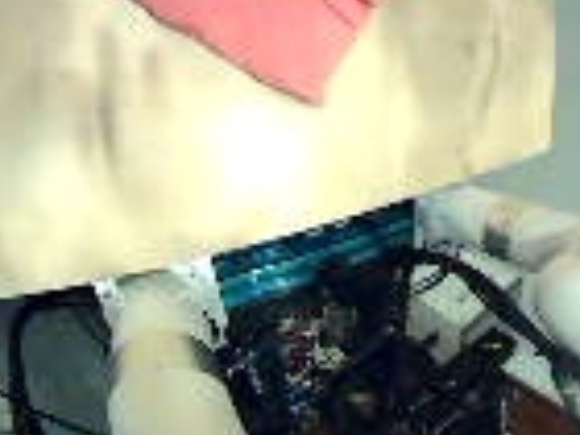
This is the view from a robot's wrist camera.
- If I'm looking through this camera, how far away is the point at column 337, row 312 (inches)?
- 19.3 inches
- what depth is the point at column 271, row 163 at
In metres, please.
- 0.318 metres
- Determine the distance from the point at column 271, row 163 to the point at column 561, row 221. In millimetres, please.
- 367 millimetres
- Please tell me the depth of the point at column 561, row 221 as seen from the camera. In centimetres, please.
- 30.9 centimetres
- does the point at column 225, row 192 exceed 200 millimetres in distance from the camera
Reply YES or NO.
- YES
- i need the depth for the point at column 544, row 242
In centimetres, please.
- 31.5 centimetres
